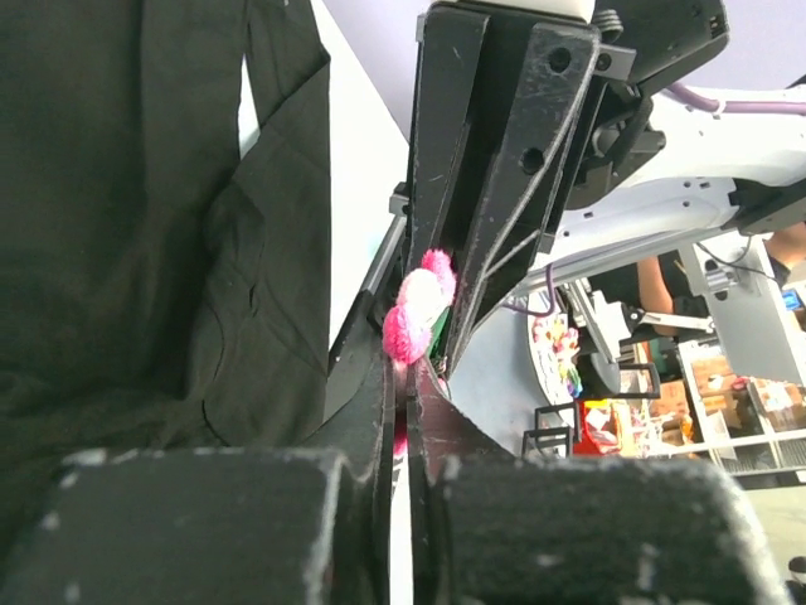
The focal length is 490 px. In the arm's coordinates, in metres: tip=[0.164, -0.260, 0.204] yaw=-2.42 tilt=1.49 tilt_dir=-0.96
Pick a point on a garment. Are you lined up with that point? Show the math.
Garment: at (166, 261)
Where the gripper would land if it went straight down: (92, 460)
Error right in the picture ~ 0.003 m
Error up in the picture ~ 0.125 m
Picture right, in the arm's axes = (cos(yaw), sin(yaw)) = (cos(-2.42), sin(-2.42)) = (-0.751, -0.661)
Picture up, in the arm's axes = (-sin(yaw), cos(yaw)) = (0.661, -0.751)
Move = error right * picture right + error up * picture up = 0.003 * (-0.751, -0.661) + 0.125 * (0.661, -0.751) = (0.080, -0.096) m
New position = tip + move = (0.164, -0.260) + (0.080, -0.096) = (0.244, -0.356) m
Distance to move = sqrt(0.080**2 + (-0.096)**2) = 0.125 m
Lined up (within 0.02 m)? 0.125 >= 0.02, so no
